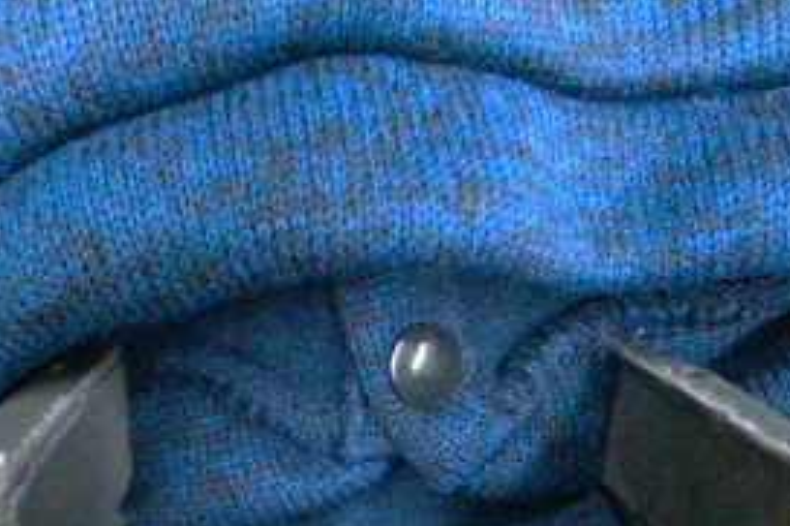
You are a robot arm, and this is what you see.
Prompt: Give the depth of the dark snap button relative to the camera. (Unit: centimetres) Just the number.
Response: 8.8

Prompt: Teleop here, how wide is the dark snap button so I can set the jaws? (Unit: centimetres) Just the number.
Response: 1.0

